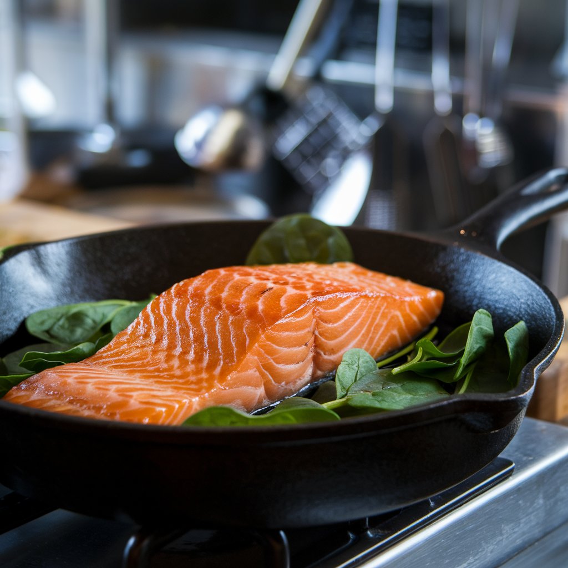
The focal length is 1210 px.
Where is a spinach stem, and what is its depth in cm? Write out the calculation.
Pixel: (406, 349)
Endpoints: (377, 367), (437, 329)
Size in pixels = √((437 - 377)² + (367 - 329)²) = 71 px
Physical size ≈ 3.2 cm
Distance from the camera = focal length · physical size / size in pixels = 1210 · 3.2 / 71 = 54.5 cm
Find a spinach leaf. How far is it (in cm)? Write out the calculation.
Pixel: (268, 419)
Endpoints: (184, 421), (334, 412)
Size in pixels = √((334 - 184)² + (421 - 412)²) = 150 px
Physical size ≈ 5.1 cm
Distance from the camera = focal length · physical size / size in pixels = 1210 · 5.1 / 150 = 41.1 cm
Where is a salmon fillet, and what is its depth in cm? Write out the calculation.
Pixel: (236, 340)
Endpoints: (4, 399), (441, 293)
Size in pixels = √((441 - 4)² + (399 - 293)²) = 450 px
Physical size ≈ 18.5 cm
Distance from the camera = focal length · physical size / size in pixels = 1210 · 18.5 / 450 = 49.7 cm
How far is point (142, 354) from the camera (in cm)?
49.9
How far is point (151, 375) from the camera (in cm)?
48.1
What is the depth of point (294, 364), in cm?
49.5
